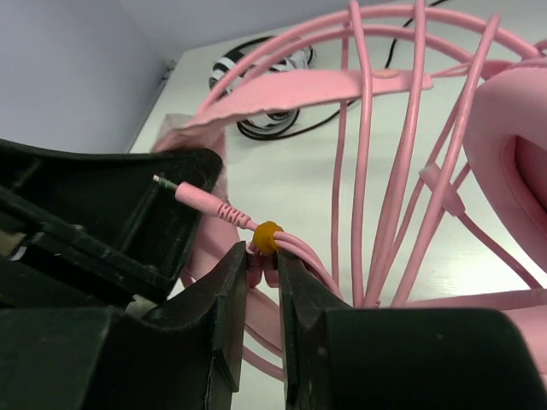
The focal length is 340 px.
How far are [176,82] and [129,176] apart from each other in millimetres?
614

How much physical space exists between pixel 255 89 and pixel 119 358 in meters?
0.138

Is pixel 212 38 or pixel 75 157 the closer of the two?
pixel 75 157

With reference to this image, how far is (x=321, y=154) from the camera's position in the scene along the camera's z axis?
0.440 m

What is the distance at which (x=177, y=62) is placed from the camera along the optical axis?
30.30 inches

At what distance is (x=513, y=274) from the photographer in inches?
11.27

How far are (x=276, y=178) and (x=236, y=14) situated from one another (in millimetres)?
389

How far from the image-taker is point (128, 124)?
0.703 m

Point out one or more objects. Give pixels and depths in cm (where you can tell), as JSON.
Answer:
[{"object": "padded earcup", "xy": [513, 154]}, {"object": "yellow ring", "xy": [267, 236]}, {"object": "pink plug", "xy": [201, 203], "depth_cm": 14.4}]

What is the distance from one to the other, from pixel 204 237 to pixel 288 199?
0.268 m

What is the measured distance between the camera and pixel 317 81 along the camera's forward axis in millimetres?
145

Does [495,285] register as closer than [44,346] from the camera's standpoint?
No

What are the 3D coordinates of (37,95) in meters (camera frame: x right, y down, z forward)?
(-0.390, -0.184, 0.547)

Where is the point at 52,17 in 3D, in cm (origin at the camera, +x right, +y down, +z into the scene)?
(-38.0, -32.4, 57.0)

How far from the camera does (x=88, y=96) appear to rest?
626 millimetres

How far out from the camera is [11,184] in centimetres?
10.6

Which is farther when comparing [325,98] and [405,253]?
[405,253]

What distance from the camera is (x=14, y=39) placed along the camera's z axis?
0.520 m
